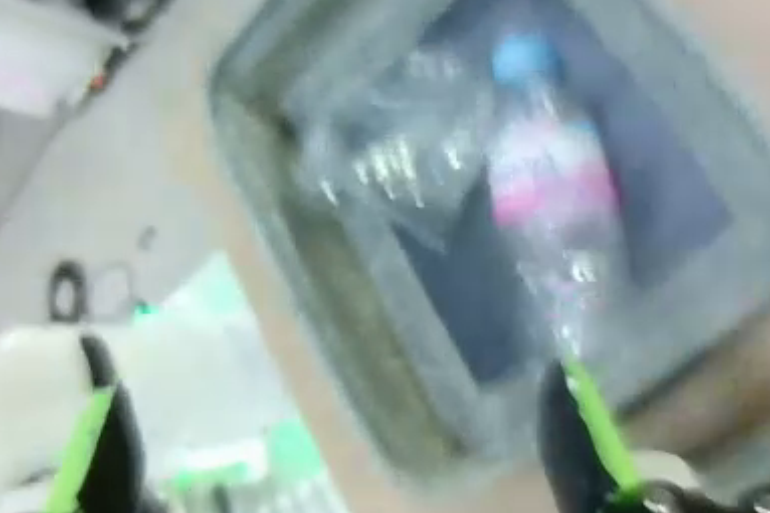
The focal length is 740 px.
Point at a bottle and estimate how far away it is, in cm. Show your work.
Position in the image: (553, 196)
Edge pixels: (492, 211), (612, 177)
Apparent span = √((612 − 492)² + (211 − 177)²) = 125 px
Real span ≈ 5.8 cm
Distance from the camera = focal length × real span / apparent span = 740 × 5.8 / 125 = 34.3 cm
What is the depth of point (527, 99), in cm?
36.0
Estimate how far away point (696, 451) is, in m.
0.300
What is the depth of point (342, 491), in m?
0.432
